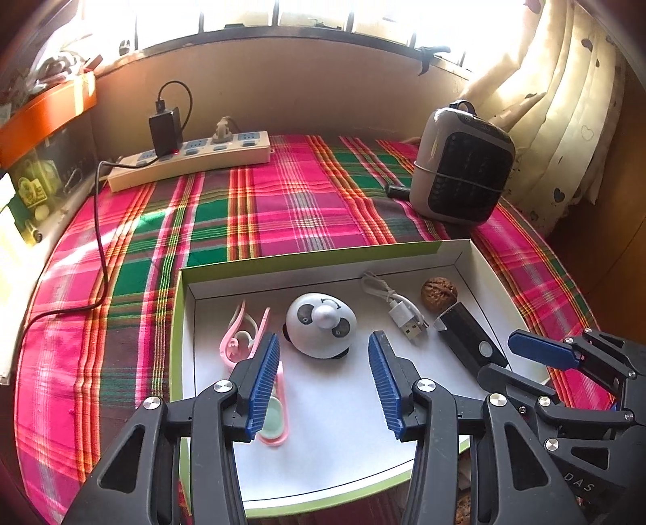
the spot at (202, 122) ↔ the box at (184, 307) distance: 16.3 in
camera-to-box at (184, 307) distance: 5.5 in
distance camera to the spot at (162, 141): 10.1 in
